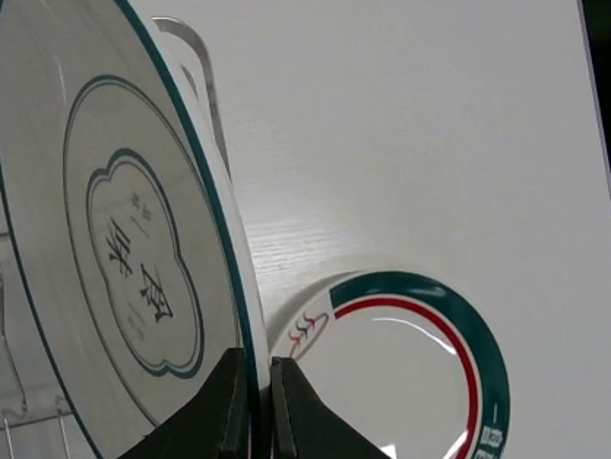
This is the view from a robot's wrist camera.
What is the range offset of point 268,32 behind point 129,260? -> 23.0 centimetres
What is the range offset of point 503,27 behind the grey motif at 117,250? -> 30.5 centimetres
What is the range offset of point 449,269 behind point 69,268? -> 22.9 centimetres
